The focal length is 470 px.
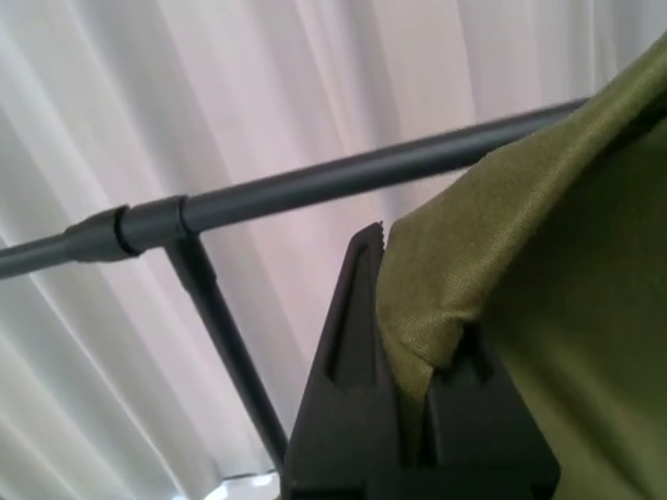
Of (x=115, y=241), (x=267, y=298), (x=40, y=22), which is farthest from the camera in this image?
(x=267, y=298)

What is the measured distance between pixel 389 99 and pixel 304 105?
6.82 inches

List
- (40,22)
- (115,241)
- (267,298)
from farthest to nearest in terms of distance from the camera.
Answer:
(267,298), (40,22), (115,241)

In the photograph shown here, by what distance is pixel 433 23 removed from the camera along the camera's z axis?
879mm

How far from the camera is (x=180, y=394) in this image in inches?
54.52

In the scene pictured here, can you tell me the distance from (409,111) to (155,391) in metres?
1.039

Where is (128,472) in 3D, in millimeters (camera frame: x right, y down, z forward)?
(-621, 673, 1403)

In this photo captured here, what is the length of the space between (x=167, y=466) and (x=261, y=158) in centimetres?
97.4

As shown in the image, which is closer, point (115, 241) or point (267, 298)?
point (115, 241)

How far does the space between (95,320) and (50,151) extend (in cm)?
44.6

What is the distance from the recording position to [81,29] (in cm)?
88.8

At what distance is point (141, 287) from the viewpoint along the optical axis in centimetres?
119.2

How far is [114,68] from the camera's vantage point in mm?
920

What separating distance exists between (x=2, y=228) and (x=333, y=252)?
0.765 metres

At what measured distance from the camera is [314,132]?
0.978 meters

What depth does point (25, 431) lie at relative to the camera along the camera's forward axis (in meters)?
1.339

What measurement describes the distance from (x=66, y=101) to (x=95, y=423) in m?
0.889

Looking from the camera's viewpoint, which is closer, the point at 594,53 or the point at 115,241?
the point at 115,241

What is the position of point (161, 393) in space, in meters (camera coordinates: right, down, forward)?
(-0.502, 0.418, 1.356)

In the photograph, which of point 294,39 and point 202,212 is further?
point 294,39

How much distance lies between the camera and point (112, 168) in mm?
1014

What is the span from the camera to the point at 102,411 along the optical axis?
1314 millimetres

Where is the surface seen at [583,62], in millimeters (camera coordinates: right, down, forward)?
(493, -373, 901)
